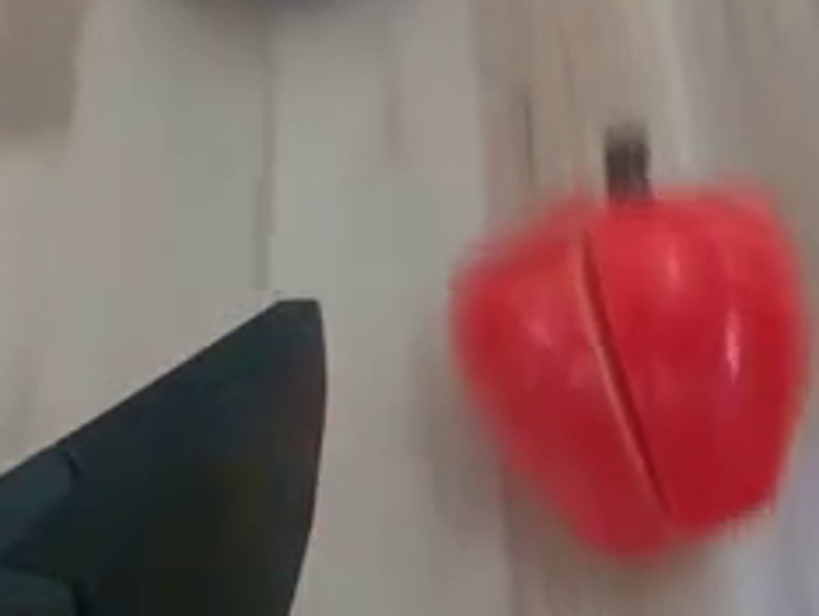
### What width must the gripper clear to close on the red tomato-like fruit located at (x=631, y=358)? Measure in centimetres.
Roughly 5.3 cm.

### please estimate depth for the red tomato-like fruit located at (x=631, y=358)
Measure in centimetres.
It's 16.5 cm away.

